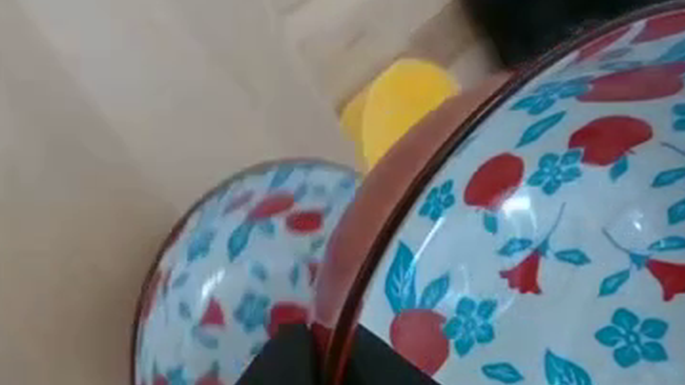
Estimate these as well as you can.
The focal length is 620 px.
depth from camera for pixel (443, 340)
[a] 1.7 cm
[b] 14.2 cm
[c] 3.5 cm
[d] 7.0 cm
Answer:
b
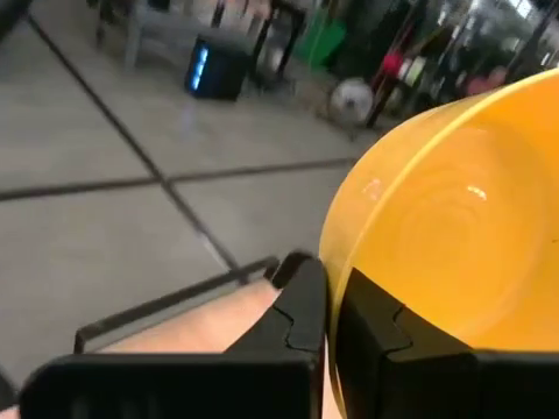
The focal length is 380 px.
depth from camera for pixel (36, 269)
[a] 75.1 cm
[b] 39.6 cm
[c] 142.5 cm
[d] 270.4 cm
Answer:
c
